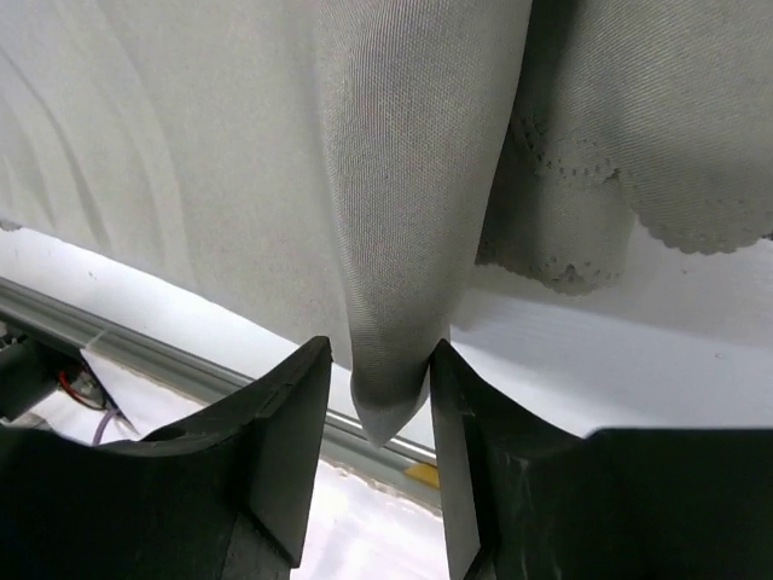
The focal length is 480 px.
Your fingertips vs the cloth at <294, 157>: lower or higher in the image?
lower
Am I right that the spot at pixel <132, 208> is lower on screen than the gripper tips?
no
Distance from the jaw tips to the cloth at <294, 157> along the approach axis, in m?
approximately 0.045 m
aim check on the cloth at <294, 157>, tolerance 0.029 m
no
